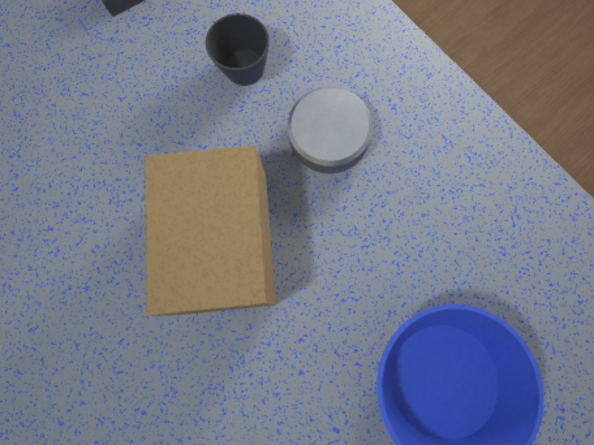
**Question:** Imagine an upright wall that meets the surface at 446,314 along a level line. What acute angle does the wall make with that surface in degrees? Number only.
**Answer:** 16

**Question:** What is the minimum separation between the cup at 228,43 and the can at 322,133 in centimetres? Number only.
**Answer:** 5.1

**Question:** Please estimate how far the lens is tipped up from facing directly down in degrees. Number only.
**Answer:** 11

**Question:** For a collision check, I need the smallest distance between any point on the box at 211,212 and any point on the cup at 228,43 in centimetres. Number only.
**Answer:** 9.4

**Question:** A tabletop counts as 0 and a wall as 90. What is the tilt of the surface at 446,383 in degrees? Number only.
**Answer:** 0

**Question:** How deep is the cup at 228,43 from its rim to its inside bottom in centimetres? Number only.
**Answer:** 4.9

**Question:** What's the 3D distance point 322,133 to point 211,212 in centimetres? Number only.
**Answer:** 14.3

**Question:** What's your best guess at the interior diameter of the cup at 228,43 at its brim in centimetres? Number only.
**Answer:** 5.9

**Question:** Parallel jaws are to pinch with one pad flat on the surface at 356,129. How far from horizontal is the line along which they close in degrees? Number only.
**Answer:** 90

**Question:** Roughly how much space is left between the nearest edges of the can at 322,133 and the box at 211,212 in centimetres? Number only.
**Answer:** 3.6

